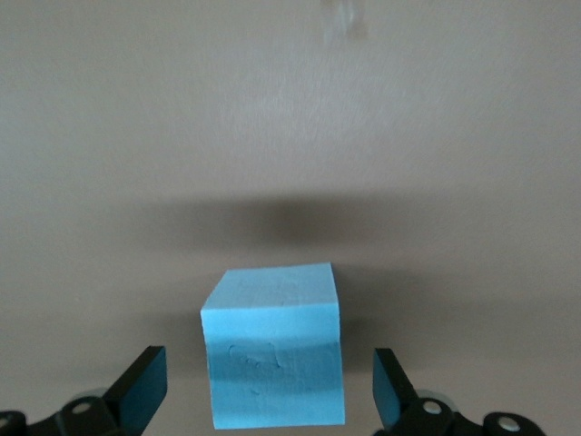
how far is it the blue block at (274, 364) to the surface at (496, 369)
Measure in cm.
15.4

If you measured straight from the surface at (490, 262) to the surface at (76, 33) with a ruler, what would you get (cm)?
26.5

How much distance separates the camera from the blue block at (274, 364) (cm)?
14.8

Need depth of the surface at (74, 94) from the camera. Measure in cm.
19.5

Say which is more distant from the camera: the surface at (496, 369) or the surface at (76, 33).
surface at (496, 369)

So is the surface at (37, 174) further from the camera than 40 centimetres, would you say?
No.

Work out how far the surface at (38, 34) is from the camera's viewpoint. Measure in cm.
18.9

